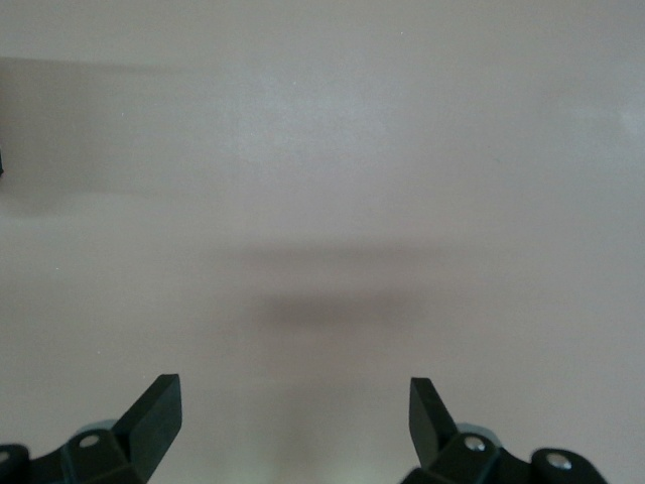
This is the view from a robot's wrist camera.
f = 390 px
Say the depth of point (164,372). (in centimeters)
60 cm from the camera.
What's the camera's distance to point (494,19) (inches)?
Looks like 21 in.
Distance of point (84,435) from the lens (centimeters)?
Roughly 11 cm from the viewpoint.
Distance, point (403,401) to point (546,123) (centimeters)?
That's roughly 47 cm.
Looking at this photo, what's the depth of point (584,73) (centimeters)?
Approximately 55 cm.
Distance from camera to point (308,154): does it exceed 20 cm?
Yes
